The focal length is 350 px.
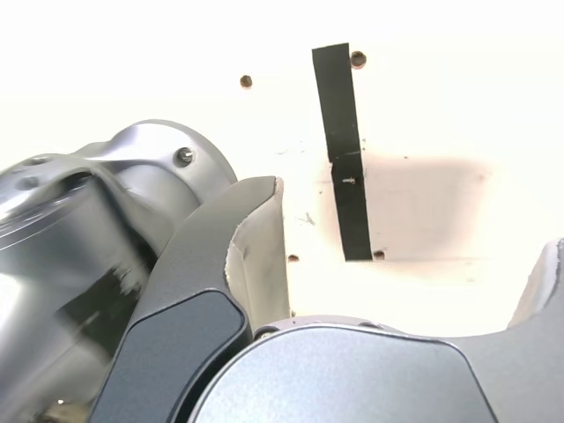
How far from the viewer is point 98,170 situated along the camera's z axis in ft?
0.512

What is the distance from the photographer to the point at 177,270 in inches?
3.14

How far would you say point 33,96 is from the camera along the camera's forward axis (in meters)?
0.235

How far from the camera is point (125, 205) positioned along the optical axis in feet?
0.549

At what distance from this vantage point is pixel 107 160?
218 millimetres

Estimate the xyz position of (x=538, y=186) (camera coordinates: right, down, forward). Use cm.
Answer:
(15.2, -1.5, 20.0)

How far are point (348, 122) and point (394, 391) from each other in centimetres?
17.3

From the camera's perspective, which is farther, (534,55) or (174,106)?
(174,106)

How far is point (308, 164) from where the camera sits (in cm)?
22.2

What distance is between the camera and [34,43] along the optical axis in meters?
0.214

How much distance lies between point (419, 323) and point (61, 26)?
32.9 cm

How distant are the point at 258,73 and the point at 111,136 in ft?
0.386

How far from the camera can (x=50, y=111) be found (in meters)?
0.240

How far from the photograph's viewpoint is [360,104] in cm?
19.5

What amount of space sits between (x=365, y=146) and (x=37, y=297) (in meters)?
0.179

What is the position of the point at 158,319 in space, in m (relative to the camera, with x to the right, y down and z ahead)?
(-0.024, 0.022, 0.069)

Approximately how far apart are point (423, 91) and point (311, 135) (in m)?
0.066

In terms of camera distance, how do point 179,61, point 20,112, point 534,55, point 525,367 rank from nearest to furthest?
point 525,367 < point 534,55 < point 179,61 < point 20,112

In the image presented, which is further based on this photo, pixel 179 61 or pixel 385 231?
pixel 385 231

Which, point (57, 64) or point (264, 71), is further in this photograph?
point (57, 64)

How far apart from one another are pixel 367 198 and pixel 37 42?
0.231 metres

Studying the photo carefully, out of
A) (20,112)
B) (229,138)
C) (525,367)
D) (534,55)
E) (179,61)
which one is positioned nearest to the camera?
(525,367)

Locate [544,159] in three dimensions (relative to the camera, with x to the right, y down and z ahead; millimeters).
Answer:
(149, -29, 191)
